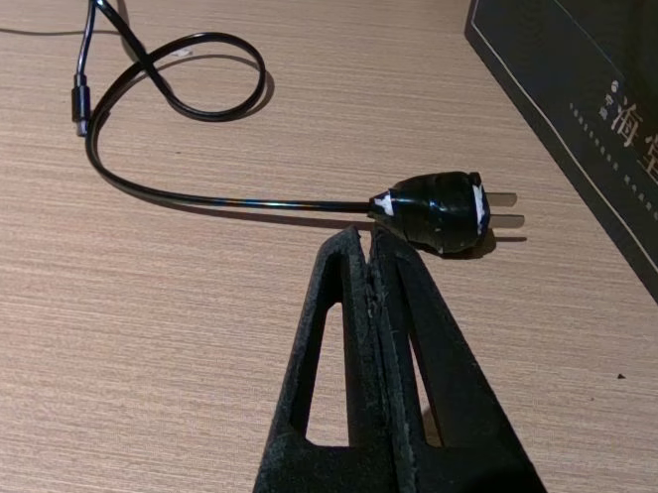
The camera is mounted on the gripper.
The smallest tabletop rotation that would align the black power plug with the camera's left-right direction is 1°.
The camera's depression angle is 45°.
